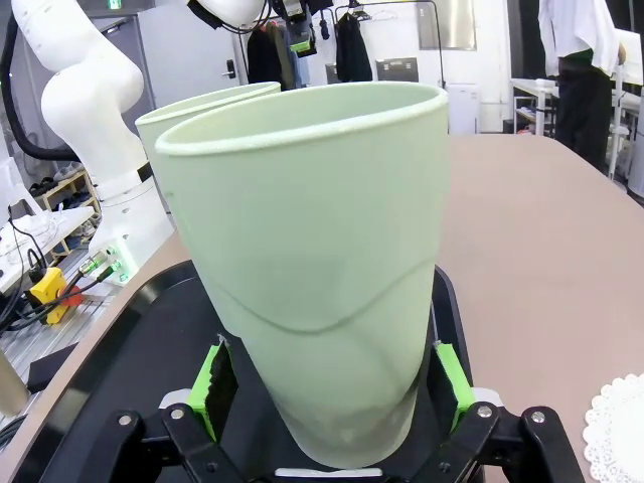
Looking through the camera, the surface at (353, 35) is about 3.01 metres away.
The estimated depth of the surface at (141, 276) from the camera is 0.34 metres.
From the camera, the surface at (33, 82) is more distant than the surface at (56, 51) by 1.65 metres.
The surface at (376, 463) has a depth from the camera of 0.16 metres.
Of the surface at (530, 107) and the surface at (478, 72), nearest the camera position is the surface at (530, 107).
